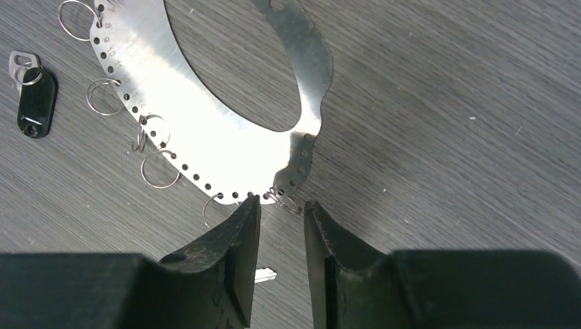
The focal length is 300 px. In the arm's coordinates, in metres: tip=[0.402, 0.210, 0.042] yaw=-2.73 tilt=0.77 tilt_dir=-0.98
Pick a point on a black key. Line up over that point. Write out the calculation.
Black key: pixel (39, 92)
Going straight down, the gripper lands at: (290, 192)
Gap right in the picture ≈ -0.168 m
Gap up in the picture ≈ 0.062 m
Picture right, in the arm's axes = (cos(yaw), sin(yaw)) = (cos(-2.73), sin(-2.73)) = (-0.916, -0.400)
Picture up, in the arm's axes = (-sin(yaw), cos(yaw)) = (0.400, -0.916)
Move = gap right · picture right + gap up · picture up = -0.168 · (-0.916, -0.400) + 0.062 · (0.400, -0.916) = (0.179, 0.010) m
New position = tip + move = (0.402, 0.210) + (0.179, 0.010) = (0.581, 0.220) m
Distance to move = √(0.179² + 0.010²) = 0.179 m
Already lined up (within 0.02 m)? 0.179 ≥ 0.02, so no
